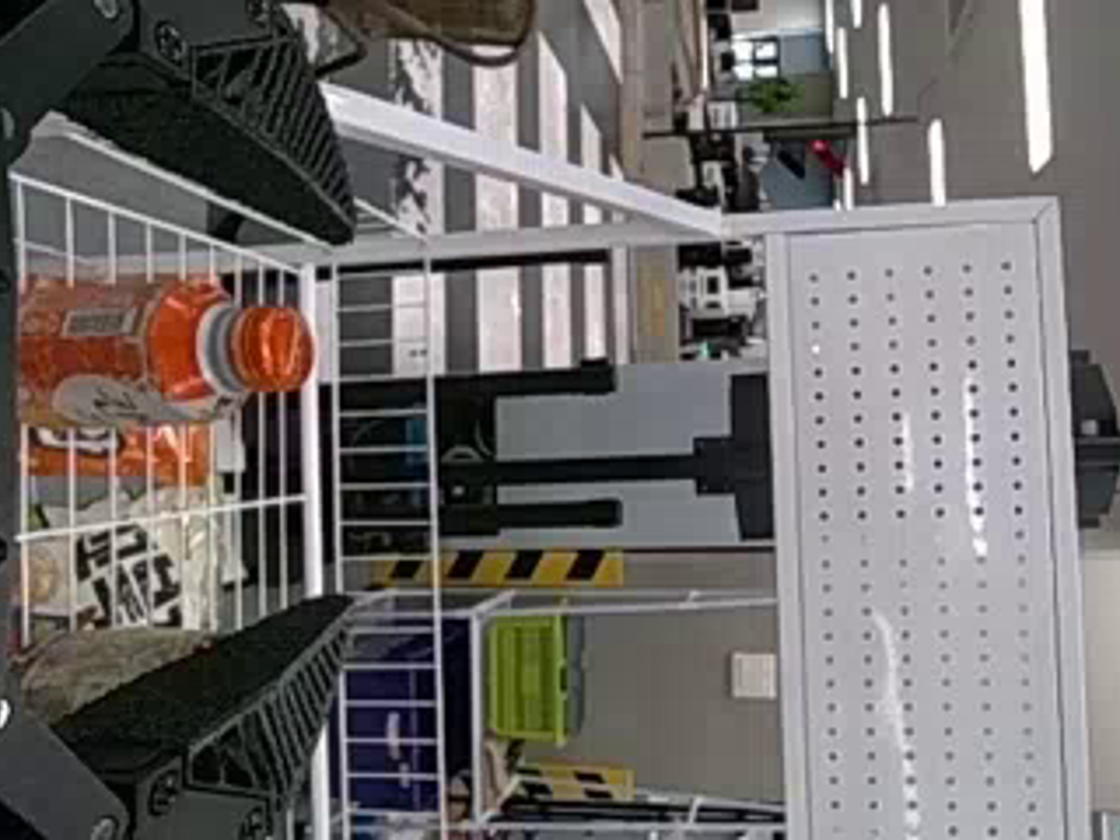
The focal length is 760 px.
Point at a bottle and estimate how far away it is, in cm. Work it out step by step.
Pixel: (141, 355)
Opposite edges: (166, 281), (166, 421)
Span in pixels = 421 − 281 = 140 px
Real span ≈ 5.9 cm
Depth = focal length × real span / span in pixels = 760 × 5.9 / 140 = 32.0 cm
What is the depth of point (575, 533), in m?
2.261
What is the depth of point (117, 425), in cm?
32.0
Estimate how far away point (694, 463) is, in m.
1.421
